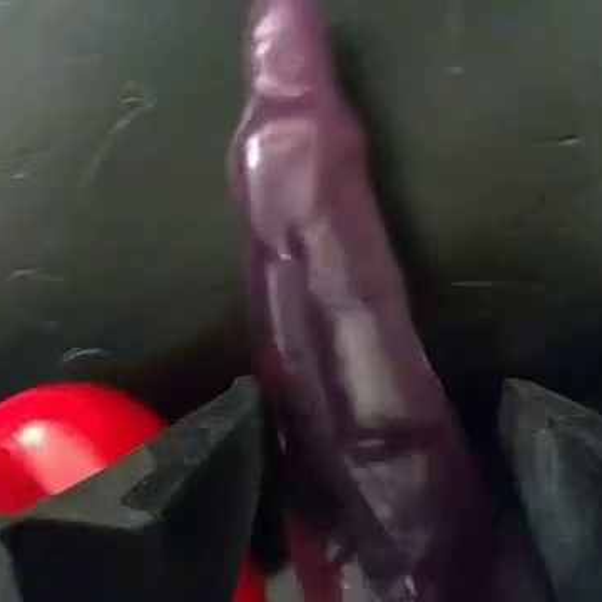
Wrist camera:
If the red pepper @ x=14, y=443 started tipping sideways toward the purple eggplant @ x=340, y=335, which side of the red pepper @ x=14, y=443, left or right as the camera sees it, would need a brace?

right

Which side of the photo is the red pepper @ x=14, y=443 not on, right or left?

right

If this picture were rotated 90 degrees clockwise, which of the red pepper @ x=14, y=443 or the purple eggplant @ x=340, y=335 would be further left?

the red pepper

